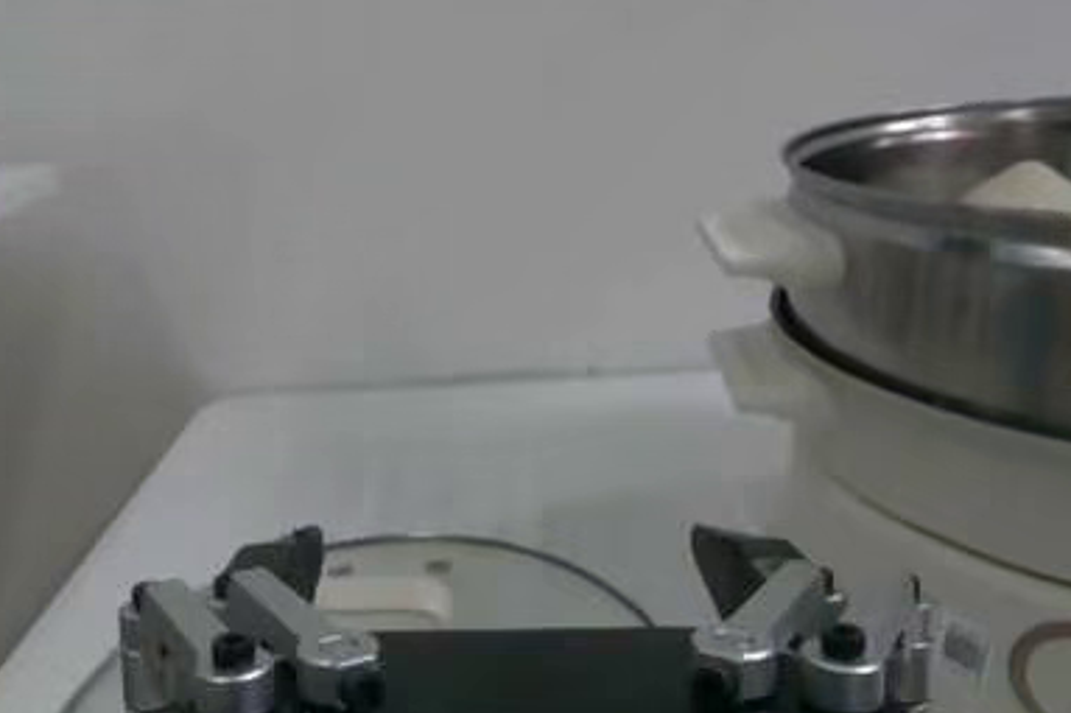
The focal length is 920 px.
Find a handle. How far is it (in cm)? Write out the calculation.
Pixel: (767, 244)
Edges: (706, 243), (837, 243)
Span in the image = 837 - 706 = 131 px
True span ≈ 5.2 cm
Depth = focal length * true span / span in the image = 920 * 5.2 / 131 = 36.5 cm
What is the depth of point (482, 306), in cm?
73.6
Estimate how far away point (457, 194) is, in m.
0.707
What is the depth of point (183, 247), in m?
0.728
